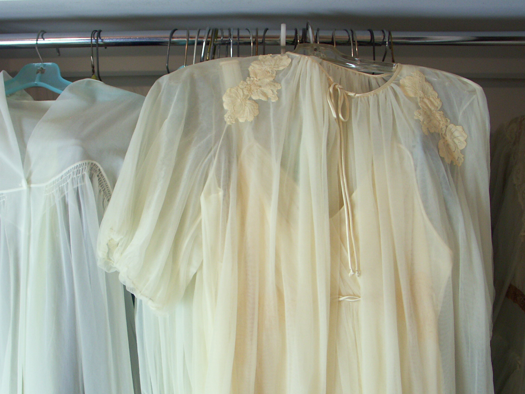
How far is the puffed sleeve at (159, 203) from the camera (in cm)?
93.0
